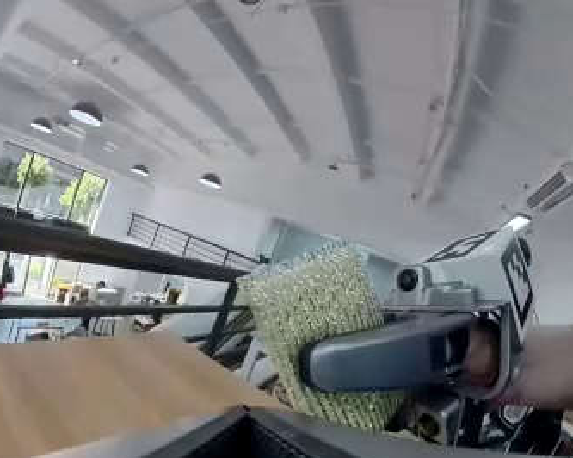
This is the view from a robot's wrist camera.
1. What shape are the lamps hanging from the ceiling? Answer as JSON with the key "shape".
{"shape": "dome"}
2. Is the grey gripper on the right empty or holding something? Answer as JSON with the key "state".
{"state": "holding something"}
3. Tell me the distance from the camera to the black railing seen at <11, 236>.
0.40 m
4. Guess how far point <422, 68> is from the lens.
2.56 m
5. I want to know how far the cloth seen at <326, 309> is from the camera.
0.12 m
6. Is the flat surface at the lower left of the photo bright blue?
No, it is a light brown wood colour.
